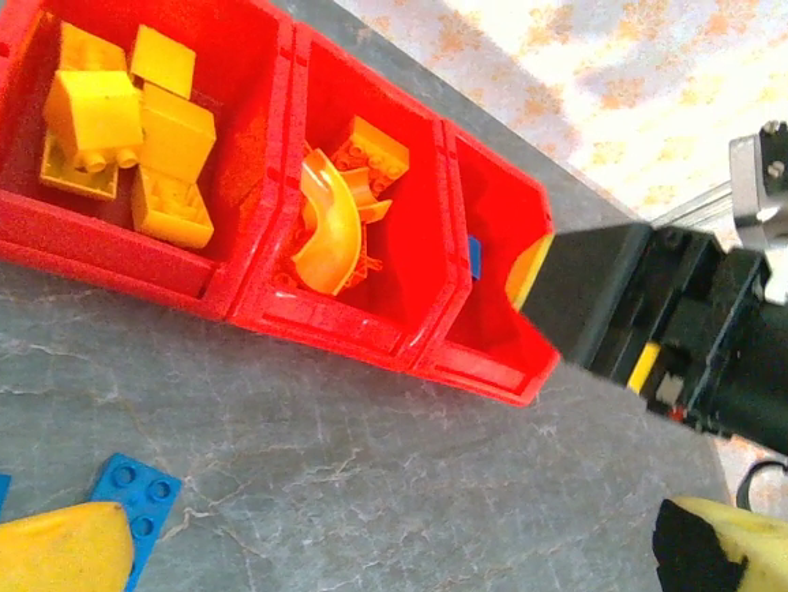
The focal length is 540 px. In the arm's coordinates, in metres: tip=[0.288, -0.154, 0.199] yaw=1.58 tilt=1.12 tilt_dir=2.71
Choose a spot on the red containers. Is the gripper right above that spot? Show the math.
Red containers: pixel (102, 253)
Going straight down, the gripper lands at: (93, 578)
Error right in the image ≈ -0.037 m
Error up in the image ≈ 0.126 m
Image right, in the arm's axes = (cos(yaw), sin(yaw)) = (cos(1.58), sin(1.58)) = (-0.009, 1.000)
Image up, in the arm's axes = (-sin(yaw), cos(yaw)) = (-1.000, -0.009)
Move = error right * image right + error up * image up = -0.037 * (-0.009, 1.000) + 0.126 * (-1.000, -0.009) = (-0.126, -0.038) m
New position = tip + move = (0.288, -0.154) + (-0.126, -0.038) = (0.162, -0.192) m
Distance to move = sqrt((-0.126)^2 + (-0.038)^2) = 0.132 m
Lined up (within 0.02 m)? 0.132 >= 0.02, so no
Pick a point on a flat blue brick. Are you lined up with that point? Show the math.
Flat blue brick: pixel (134, 494)
Going straight down, the gripper lands at: (93, 578)
Error right in the image ≈ 0.003 m
Error up in the image ≈ 0.032 m
Image right, in the arm's axes = (cos(yaw), sin(yaw)) = (cos(1.58), sin(1.58)) = (-0.009, 1.000)
Image up, in the arm's axes = (-sin(yaw), cos(yaw)) = (-1.000, -0.009)
Move = error right * image right + error up * image up = 0.003 * (-0.009, 1.000) + 0.032 * (-1.000, -0.009) = (-0.032, 0.003) m
New position = tip + move = (0.288, -0.154) + (-0.032, 0.003) = (0.256, -0.151) m
Distance to move = sqrt((-0.032)^2 + 0.003^2) = 0.032 m
Lined up (within 0.02 m)? 0.032 >= 0.02, so no
